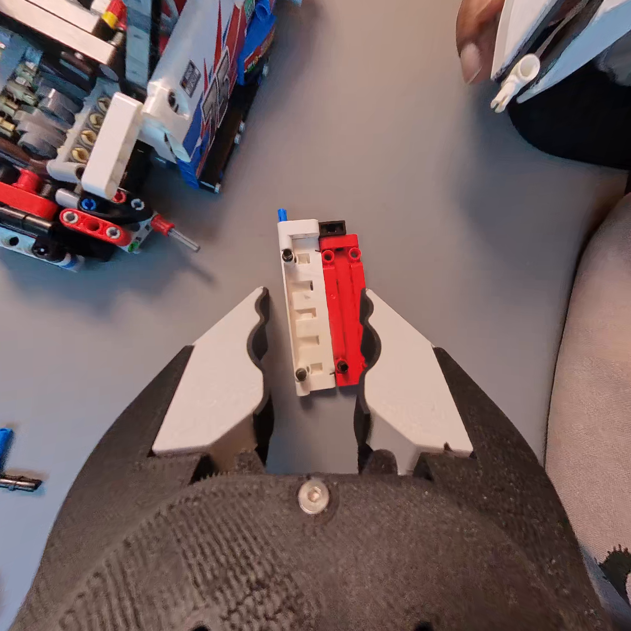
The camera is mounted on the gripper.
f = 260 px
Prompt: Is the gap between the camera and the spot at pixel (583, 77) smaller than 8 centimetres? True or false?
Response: false

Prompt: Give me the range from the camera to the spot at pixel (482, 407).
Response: approx. 7.2 centimetres

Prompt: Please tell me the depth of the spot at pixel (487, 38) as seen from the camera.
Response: approx. 12.2 centimetres

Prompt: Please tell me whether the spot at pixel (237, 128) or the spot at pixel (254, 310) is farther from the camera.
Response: the spot at pixel (237, 128)

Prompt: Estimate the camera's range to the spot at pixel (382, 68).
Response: approx. 18.4 centimetres

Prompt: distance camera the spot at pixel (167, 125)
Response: approx. 10.5 centimetres

